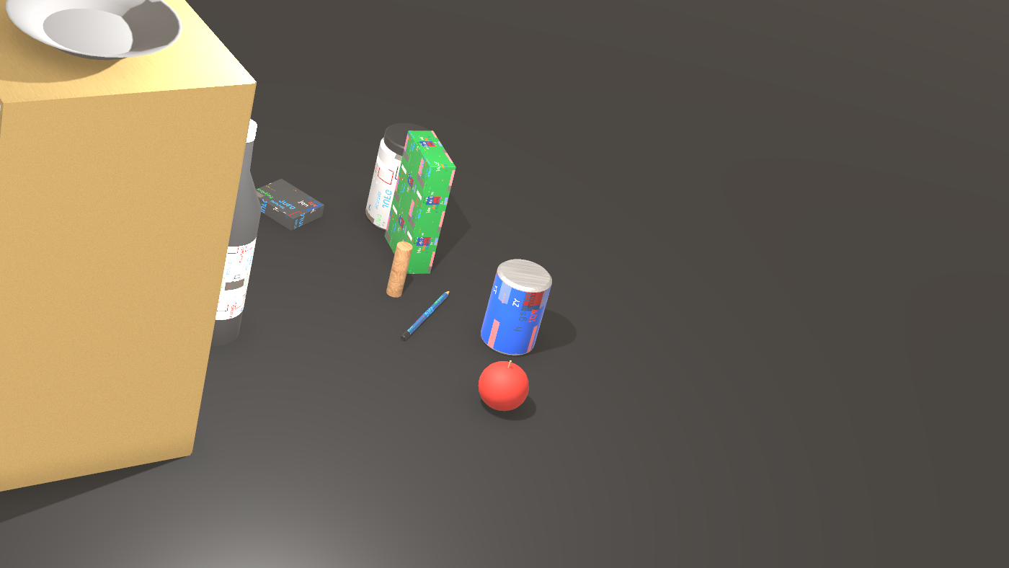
Which is closer to the camera if you compare the cylinder at (399, 269) and the plate at (98, 26)?
Answer: the plate
Judge whether the surface at (486, 440) lies more than 6 m away from the camera. Yes or no?
Answer: no
Tell me how far into the scene the pencil at (424, 316) sits, measured from the camera. No need to be exact.
Answer: 2.6 m
Where along the depth axis is the surface at (83, 148), counting from the camera? No need to be exact.
Answer: 1.9 m
What's the spatial distance between the surface at (110, 420) and the plate at (98, 26)? No need to be exact.
Answer: 0.4 m
Has the box at (288, 205) got more than 2 m of space between it and the camera? Yes or no?
Answer: yes
